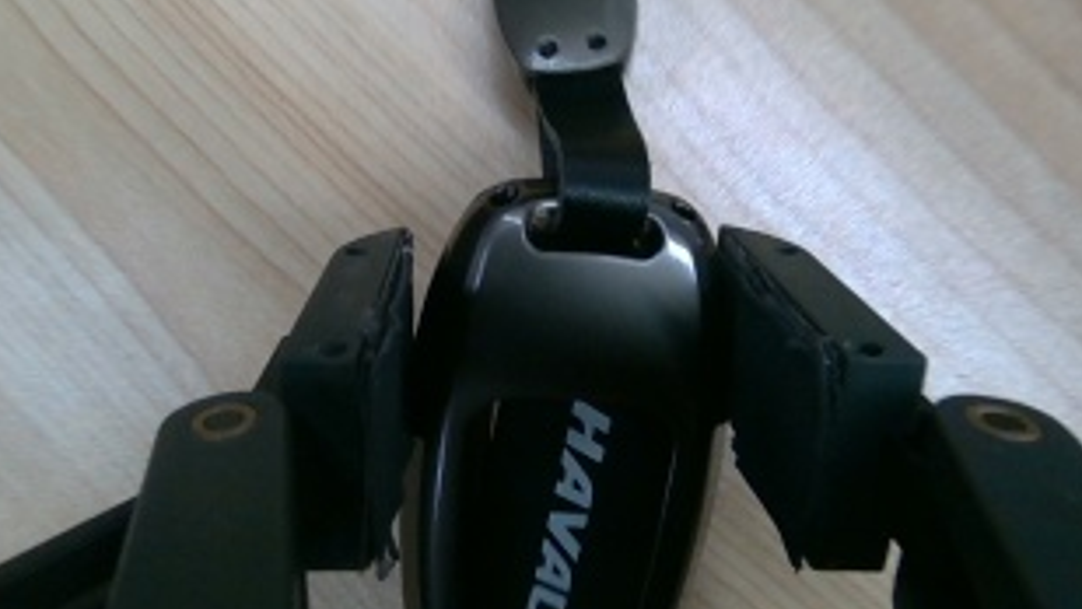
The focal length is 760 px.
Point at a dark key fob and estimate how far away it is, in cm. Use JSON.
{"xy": [565, 411], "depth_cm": 8.7}
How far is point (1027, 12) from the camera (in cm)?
12.2
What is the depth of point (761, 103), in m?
0.124
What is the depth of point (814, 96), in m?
0.124
